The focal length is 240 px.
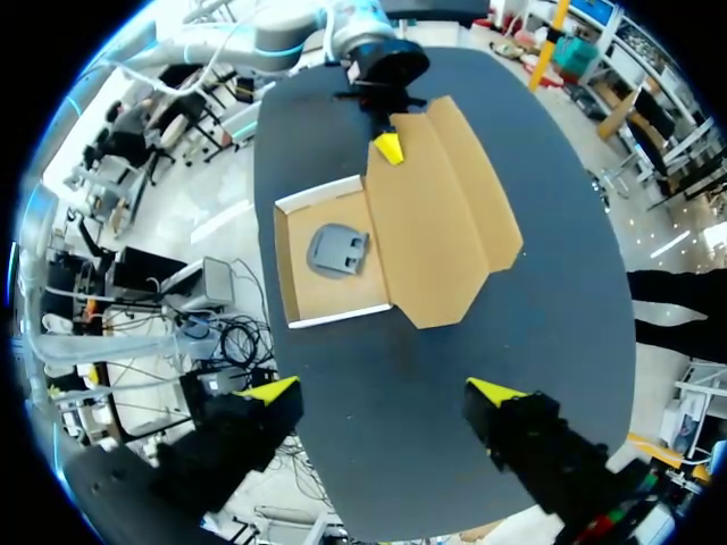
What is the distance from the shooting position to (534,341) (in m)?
0.31

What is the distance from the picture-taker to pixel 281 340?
0.35 m

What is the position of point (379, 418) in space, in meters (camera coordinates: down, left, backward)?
(0.190, 0.000, -0.322)

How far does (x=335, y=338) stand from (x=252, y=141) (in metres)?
1.79

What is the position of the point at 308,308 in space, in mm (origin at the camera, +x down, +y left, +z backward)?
(25, 108, -349)

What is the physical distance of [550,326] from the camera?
309mm

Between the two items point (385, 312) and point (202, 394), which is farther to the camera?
point (202, 394)

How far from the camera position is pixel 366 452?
0.32m

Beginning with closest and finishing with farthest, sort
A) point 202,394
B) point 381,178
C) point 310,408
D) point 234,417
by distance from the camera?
point 234,417 → point 381,178 → point 310,408 → point 202,394

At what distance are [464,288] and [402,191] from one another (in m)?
0.14

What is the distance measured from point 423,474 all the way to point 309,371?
10.02 inches

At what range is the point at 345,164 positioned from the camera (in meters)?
0.37

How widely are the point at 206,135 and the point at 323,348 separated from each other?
6.378ft

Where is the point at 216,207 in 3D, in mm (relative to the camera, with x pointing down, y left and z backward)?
(-584, 1132, -1286)

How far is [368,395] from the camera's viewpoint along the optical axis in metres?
0.33

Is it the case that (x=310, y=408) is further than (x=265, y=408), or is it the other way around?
(x=310, y=408)

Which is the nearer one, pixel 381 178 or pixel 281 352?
pixel 381 178

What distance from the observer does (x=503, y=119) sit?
0.36 meters

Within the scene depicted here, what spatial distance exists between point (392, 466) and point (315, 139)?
0.61 metres

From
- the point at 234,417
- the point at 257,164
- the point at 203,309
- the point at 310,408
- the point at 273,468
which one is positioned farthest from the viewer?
the point at 273,468

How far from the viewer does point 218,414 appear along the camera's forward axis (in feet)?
0.20

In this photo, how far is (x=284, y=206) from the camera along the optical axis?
0.34 meters

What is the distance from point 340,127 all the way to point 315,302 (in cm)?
34.4
